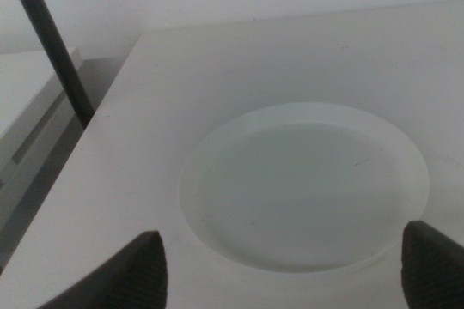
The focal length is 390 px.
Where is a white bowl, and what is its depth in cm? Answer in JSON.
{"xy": [306, 184], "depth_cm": 30.7}
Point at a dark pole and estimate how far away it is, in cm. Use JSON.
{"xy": [56, 60], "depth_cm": 38.7}
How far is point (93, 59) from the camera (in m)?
0.65
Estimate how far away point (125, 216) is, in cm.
30.1
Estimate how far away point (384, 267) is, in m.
0.24
